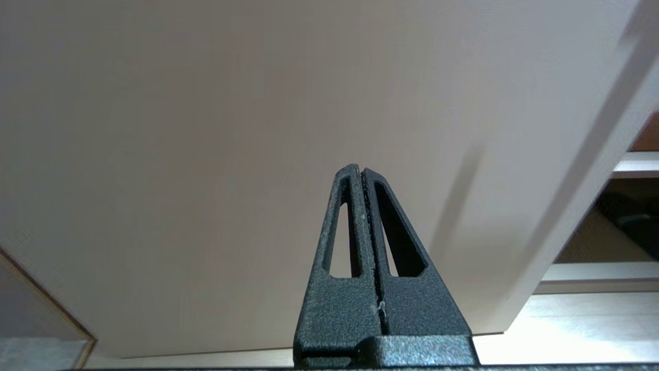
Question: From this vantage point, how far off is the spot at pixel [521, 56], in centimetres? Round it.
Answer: Roughly 36 cm from the viewpoint.

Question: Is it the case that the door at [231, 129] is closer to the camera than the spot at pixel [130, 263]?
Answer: Yes

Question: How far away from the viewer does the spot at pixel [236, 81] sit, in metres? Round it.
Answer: It's roughly 0.37 m from the lens.

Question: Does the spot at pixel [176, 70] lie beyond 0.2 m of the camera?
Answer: Yes

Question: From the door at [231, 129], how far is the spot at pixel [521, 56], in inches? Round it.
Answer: approx 13 in

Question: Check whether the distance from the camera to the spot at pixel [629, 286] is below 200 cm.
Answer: Yes

